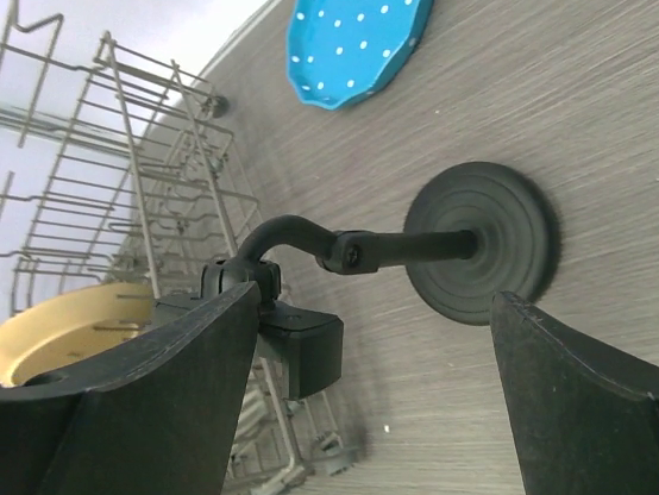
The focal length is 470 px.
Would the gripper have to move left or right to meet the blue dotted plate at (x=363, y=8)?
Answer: left
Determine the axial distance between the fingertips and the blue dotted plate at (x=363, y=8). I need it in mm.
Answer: approx. 386 mm
